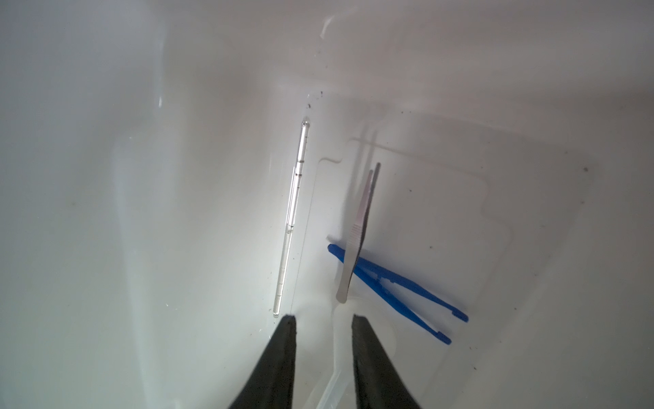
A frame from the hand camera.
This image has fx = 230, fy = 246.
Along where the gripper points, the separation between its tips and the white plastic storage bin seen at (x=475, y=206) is 63 millimetres.
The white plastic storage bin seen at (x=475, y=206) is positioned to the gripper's right.
